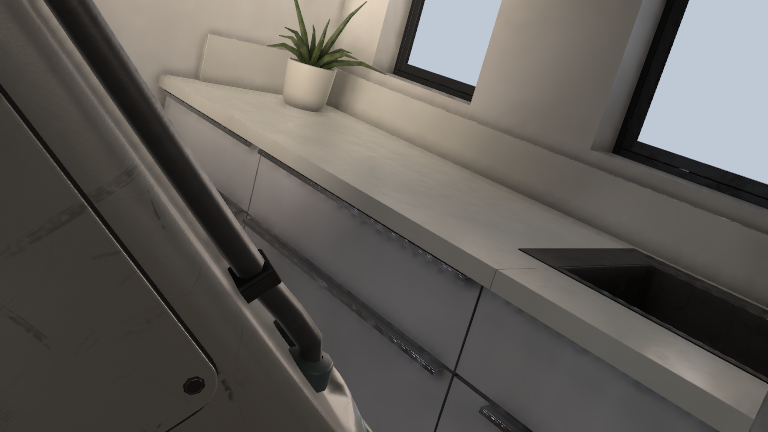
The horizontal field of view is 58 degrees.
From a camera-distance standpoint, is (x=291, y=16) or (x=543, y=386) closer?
(x=543, y=386)

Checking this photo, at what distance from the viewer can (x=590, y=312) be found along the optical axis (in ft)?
3.669

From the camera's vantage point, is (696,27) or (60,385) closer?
(60,385)

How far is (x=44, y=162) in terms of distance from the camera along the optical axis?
111mm

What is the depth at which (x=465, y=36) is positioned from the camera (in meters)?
2.312

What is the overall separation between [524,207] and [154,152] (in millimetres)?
1707

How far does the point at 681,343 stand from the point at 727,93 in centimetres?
83.9

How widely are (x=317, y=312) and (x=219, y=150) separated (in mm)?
652

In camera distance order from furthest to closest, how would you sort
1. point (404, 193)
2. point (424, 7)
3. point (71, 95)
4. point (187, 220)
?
point (424, 7)
point (404, 193)
point (187, 220)
point (71, 95)

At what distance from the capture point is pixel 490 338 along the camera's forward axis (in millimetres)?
1250

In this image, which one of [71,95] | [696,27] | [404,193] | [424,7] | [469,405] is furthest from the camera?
[424,7]

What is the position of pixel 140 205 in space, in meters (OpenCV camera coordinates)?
(-0.042, -0.002, 0.122)

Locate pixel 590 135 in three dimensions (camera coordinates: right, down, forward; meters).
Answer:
(0.537, -0.209, 1.815)

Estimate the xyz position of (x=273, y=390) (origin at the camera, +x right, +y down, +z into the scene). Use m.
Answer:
(-0.024, 0.037, 0.149)

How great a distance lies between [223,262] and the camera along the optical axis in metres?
0.158

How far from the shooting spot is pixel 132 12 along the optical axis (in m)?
2.163

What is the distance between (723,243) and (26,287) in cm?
163.1

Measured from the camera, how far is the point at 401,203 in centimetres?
147.6

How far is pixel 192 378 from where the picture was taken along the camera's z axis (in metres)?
0.138

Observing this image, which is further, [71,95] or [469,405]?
[469,405]

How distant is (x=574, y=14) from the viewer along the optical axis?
1863 mm

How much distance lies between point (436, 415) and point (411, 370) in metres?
0.104
